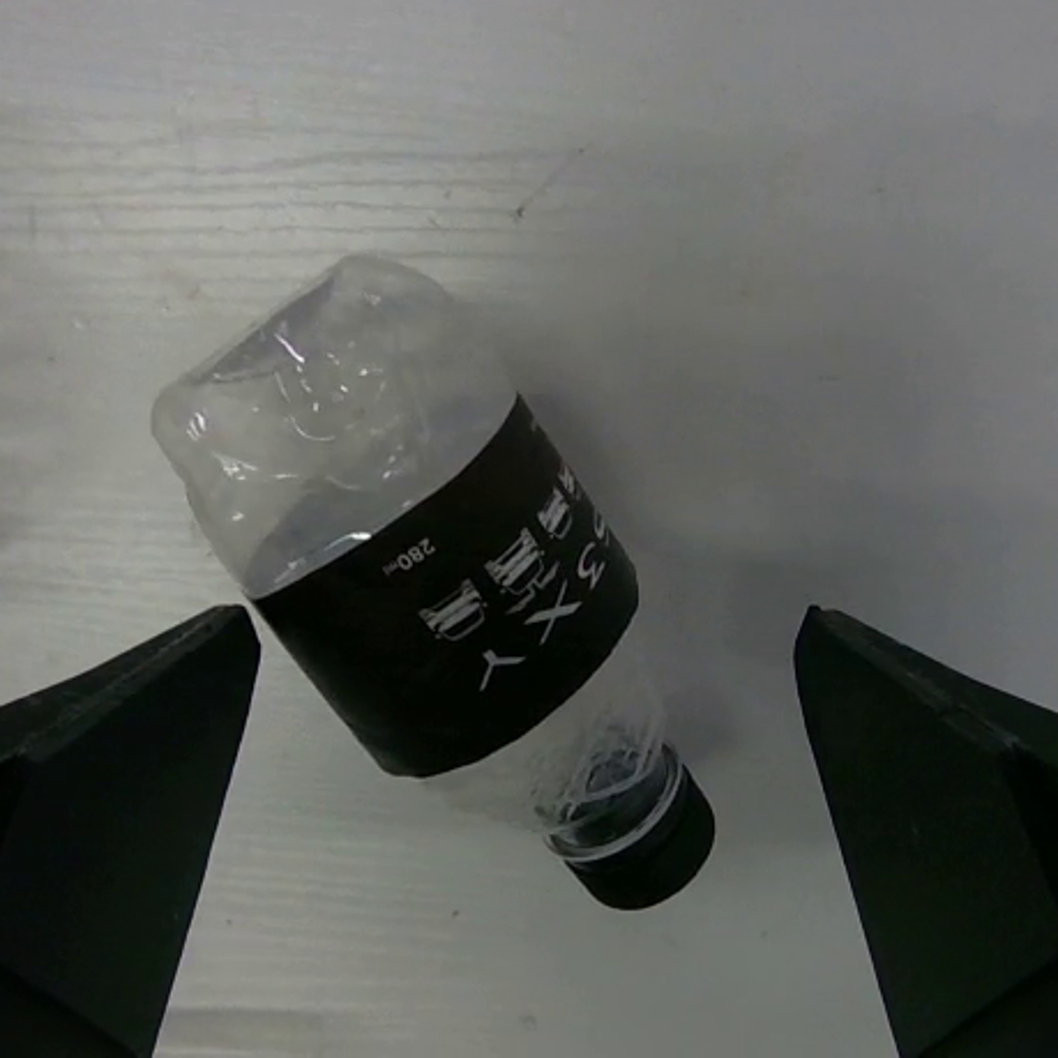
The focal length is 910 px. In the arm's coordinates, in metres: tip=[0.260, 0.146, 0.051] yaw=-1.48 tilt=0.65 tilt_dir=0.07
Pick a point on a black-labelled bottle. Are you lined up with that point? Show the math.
Black-labelled bottle: pixel (450, 607)
Spot straight below the gripper: (520, 628)
Error right in the picture: about -0.011 m
Error up in the picture: about 0.006 m
Picture right, in the arm's axes = (cos(yaw), sin(yaw)) = (cos(-1.48), sin(-1.48)) = (0.091, -0.996)
Picture up, in the arm's axes = (-sin(yaw), cos(yaw)) = (0.996, 0.091)
Move = error right * picture right + error up * picture up = -0.011 * (0.091, -0.996) + 0.006 * (0.996, 0.091) = (0.005, 0.012) m
New position = tip + move = (0.260, 0.146) + (0.005, 0.012) = (0.265, 0.158) m
Length of the move = sqrt(0.005^2 + 0.012^2) = 0.013 m
Lined up (within 0.02 m)? 0.013 < 0.02, so yes
